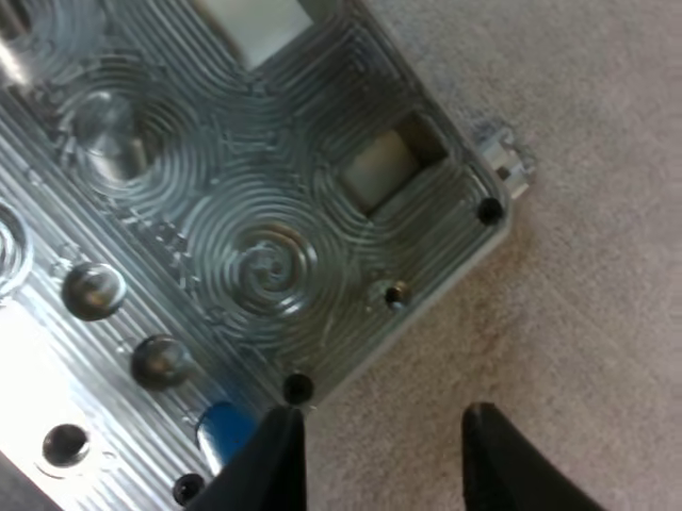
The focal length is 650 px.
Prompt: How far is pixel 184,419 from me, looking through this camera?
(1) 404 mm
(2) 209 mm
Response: (2) 209 mm

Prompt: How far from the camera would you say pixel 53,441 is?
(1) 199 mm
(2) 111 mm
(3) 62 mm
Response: (1) 199 mm

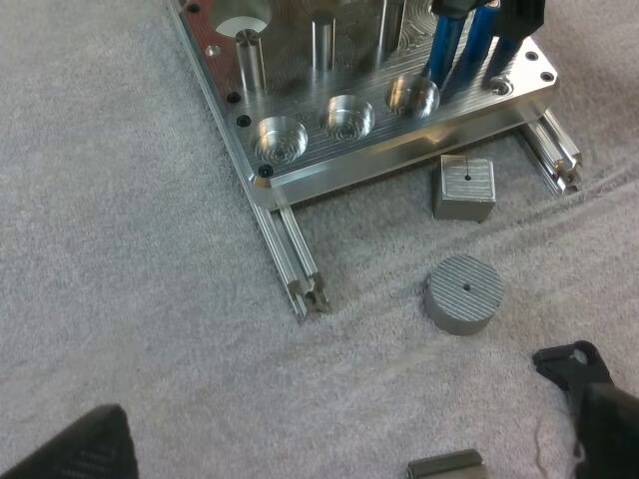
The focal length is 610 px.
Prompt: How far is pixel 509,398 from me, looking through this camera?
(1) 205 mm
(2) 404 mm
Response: (2) 404 mm

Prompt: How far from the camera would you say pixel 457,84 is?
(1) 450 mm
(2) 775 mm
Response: (1) 450 mm

